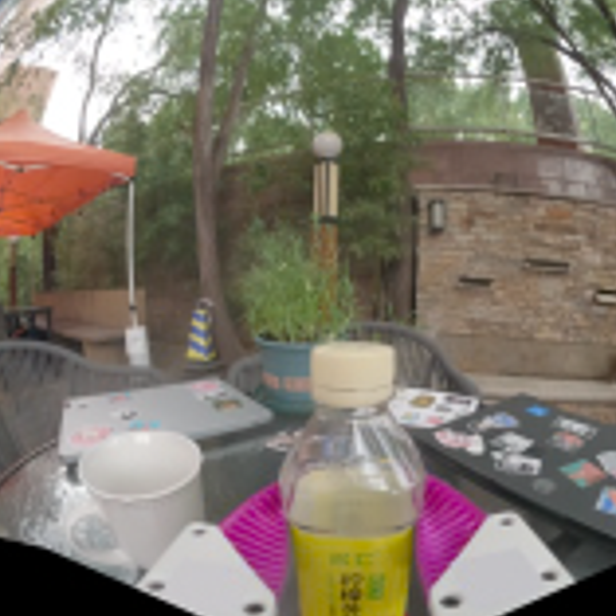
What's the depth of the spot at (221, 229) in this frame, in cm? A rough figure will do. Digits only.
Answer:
311
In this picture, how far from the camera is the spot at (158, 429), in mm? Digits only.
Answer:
407
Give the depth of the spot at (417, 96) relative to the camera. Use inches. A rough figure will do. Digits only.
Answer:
103
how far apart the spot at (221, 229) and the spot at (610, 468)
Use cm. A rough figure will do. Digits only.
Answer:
324
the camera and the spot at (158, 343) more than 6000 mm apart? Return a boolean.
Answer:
false
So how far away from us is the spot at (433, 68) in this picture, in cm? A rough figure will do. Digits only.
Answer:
253
